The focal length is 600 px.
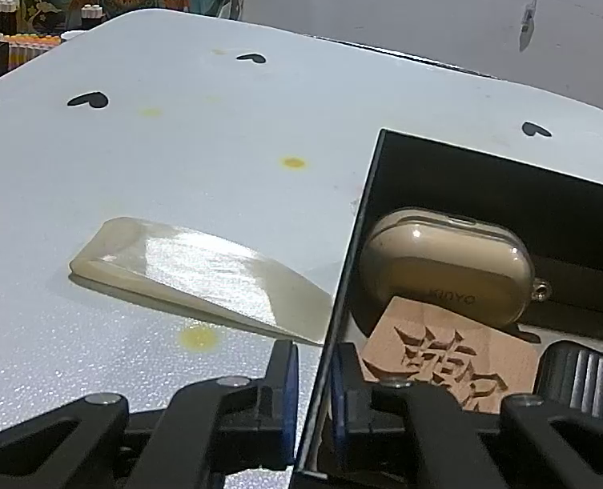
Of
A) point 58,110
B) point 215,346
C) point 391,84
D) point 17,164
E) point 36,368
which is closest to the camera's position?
point 36,368

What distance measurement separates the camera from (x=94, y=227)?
0.279m

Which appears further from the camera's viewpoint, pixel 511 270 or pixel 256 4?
pixel 256 4

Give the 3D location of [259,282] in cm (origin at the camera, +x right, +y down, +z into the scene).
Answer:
(-1.8, 1.6, 25.6)

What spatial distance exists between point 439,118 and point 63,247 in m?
0.309

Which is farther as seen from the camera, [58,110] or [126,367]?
[58,110]

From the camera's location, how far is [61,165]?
1.054 ft

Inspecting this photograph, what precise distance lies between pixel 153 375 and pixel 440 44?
103.2 cm

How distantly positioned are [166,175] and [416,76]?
29.3 centimetres

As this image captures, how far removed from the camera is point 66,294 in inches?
9.38

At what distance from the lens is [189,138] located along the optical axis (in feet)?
1.204

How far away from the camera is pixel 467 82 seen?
536 millimetres

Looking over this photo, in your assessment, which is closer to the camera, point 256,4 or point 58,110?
point 58,110

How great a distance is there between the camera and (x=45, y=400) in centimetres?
19.3

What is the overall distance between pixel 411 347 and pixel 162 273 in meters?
0.107

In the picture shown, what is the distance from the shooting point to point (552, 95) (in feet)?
1.797

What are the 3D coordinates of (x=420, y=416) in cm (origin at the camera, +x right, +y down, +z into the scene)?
(2.0, 2.9, 9.6)

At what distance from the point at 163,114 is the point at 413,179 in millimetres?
206

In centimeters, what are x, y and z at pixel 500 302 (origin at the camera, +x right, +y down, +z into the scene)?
(8.2, 2.5, 23.6)

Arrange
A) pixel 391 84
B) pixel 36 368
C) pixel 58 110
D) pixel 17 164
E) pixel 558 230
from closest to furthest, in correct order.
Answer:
pixel 36 368 < pixel 558 230 < pixel 17 164 < pixel 58 110 < pixel 391 84

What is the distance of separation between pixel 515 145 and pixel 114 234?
12.42 inches

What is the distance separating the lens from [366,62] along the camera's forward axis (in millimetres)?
534

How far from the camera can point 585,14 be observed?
0.985 metres
